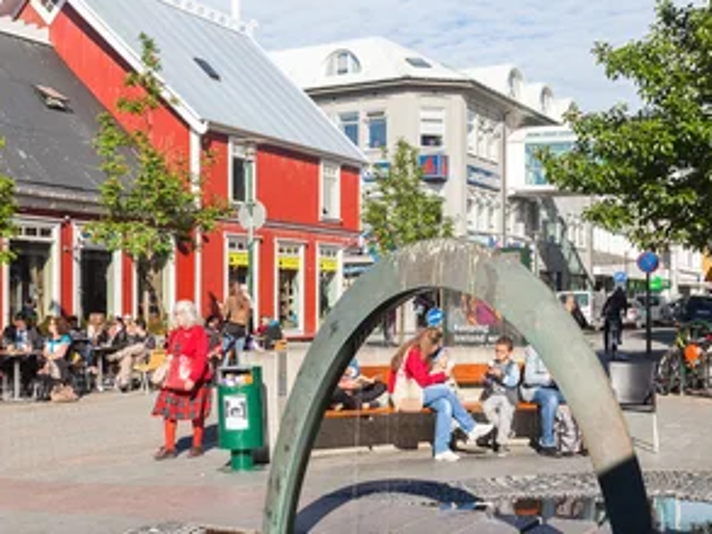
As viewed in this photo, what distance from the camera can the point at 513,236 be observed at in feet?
208

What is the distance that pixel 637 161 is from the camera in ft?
60.7

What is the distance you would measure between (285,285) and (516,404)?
2736 cm

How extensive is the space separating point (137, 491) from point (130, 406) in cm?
846

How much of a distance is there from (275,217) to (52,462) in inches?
1061

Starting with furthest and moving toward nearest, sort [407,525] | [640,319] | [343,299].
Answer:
[640,319] → [407,525] → [343,299]

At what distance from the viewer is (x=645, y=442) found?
13156 mm

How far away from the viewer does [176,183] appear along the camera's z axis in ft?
93.5

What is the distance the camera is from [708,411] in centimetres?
1674

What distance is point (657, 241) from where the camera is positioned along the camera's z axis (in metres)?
19.6

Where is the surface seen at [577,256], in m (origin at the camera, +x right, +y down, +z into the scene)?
(13.15, -0.66, 75.28)

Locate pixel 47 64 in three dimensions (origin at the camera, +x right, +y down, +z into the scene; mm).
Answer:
(-8465, -5566, 33787)

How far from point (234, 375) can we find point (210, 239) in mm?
24210

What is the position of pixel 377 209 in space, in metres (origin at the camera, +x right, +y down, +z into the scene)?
(0.83, -2.19, 47.92)

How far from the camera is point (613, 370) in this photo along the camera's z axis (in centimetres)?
1351

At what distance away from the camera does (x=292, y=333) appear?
131ft

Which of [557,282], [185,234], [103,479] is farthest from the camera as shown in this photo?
[557,282]

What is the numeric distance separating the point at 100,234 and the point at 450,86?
29372 mm

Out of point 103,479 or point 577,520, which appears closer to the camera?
point 577,520

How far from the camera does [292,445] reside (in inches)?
283

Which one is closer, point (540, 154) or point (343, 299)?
point (343, 299)

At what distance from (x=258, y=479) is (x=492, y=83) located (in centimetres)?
5356

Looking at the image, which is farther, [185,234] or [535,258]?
[535,258]
